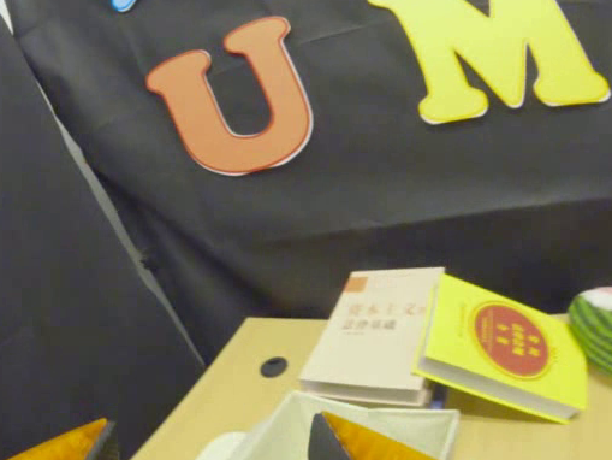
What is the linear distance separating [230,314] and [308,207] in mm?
409

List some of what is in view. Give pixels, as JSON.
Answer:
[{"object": "wooden table", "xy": [544, 452]}]

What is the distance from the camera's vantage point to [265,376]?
67.0 centimetres

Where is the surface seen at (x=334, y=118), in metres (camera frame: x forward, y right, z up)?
(0.670, 0.060, 0.227)

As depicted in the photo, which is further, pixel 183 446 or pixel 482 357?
pixel 183 446

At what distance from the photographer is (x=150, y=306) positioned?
3.103 ft

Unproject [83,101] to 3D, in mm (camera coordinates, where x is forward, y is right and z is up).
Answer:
(796, -522, 384)

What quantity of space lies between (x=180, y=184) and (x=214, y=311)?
1.271ft

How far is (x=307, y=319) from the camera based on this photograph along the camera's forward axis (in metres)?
0.81

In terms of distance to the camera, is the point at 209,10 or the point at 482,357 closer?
the point at 482,357

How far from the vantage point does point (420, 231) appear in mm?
698

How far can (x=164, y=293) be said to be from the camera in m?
1.01

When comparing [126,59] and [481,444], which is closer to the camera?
[481,444]

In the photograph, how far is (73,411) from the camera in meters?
0.71

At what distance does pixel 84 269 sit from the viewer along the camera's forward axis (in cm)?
82.9

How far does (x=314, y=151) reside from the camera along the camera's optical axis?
71.0 centimetres

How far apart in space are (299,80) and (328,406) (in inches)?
23.44

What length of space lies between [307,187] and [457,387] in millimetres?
490
